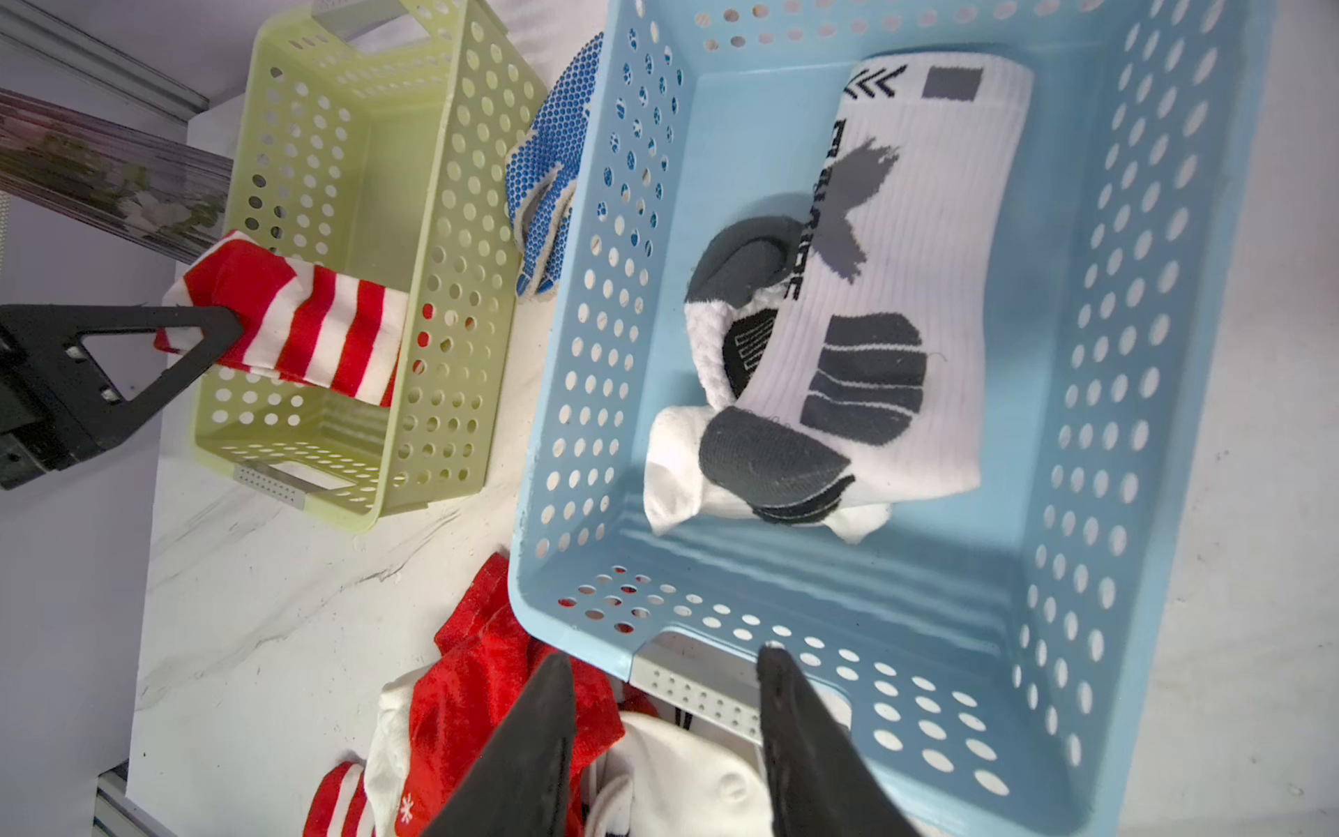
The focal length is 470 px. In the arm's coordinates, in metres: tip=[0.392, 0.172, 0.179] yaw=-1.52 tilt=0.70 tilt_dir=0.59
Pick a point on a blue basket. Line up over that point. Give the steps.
Blue basket: pixel (601, 377)
Spot straight below the gripper: (788, 555)
Gap right in the image ≈ -0.083 m
Gap up in the image ≈ 0.082 m
Image right, in the arm's axes = (cos(yaw), sin(yaw)) = (cos(-1.52), sin(-1.52)) = (0.051, -0.999)
Image up, in the arm's axes = (-sin(yaw), cos(yaw)) = (0.999, 0.051)
Move = gap right × image right + gap up × image up = -0.083 × (0.051, -0.999) + 0.082 × (0.999, 0.051) = (0.078, 0.087) m
Goal = tip + move = (0.392, 0.172) + (0.078, 0.087) = (0.470, 0.259) m
Distance to move = √(0.078² + 0.087²) = 0.117 m
Lined up to begin with (within 0.02 m)? 0.117 ≥ 0.02, so no
